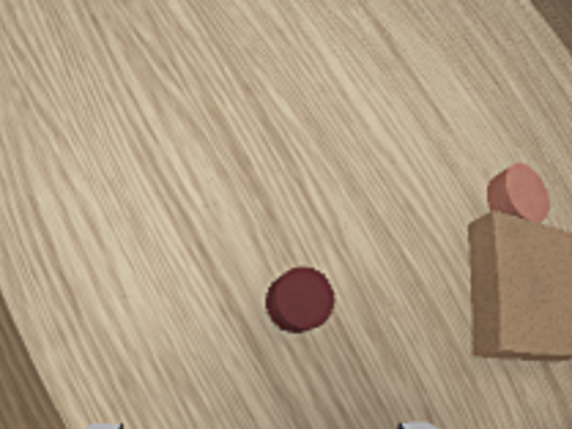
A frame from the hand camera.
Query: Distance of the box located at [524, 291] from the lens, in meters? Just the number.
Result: 0.313
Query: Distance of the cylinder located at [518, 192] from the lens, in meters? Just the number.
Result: 0.351
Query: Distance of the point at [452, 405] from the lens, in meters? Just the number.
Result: 0.299
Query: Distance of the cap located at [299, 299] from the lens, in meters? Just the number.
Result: 0.270
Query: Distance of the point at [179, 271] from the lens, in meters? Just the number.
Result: 0.271
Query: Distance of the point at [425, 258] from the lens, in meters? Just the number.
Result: 0.329
